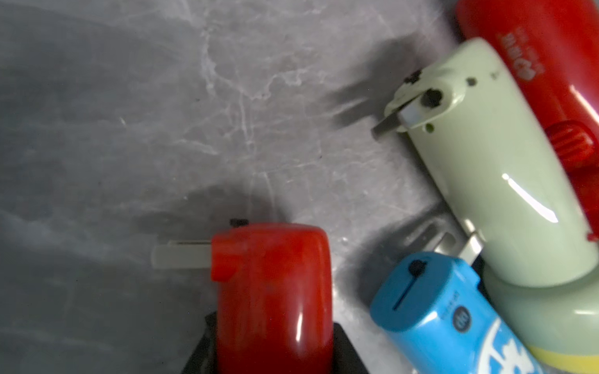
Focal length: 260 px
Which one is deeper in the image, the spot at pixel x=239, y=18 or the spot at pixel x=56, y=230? The spot at pixel x=239, y=18
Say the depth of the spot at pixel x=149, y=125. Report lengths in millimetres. About 89 mm
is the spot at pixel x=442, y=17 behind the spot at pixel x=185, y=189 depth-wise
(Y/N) Y
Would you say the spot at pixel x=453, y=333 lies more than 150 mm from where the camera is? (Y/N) N
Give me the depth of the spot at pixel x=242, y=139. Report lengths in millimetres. About 99 mm
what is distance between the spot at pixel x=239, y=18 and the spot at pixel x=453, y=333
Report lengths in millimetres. About 131 mm
